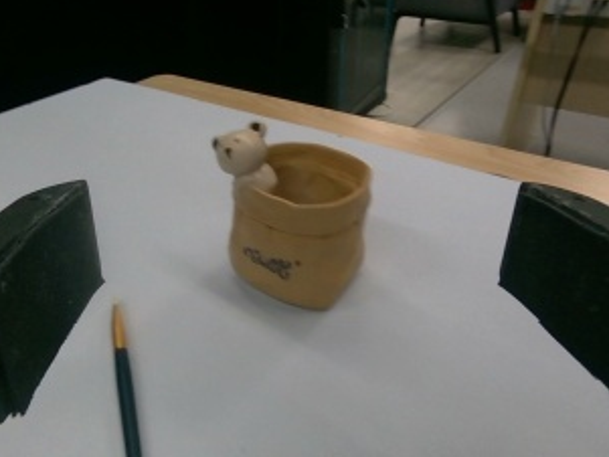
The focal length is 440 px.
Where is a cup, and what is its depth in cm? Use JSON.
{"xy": [300, 225], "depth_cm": 22.7}
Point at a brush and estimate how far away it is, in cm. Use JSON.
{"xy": [124, 375], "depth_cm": 22.7}
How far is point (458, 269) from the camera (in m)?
0.29
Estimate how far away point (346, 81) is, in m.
1.84
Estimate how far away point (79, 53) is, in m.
1.23
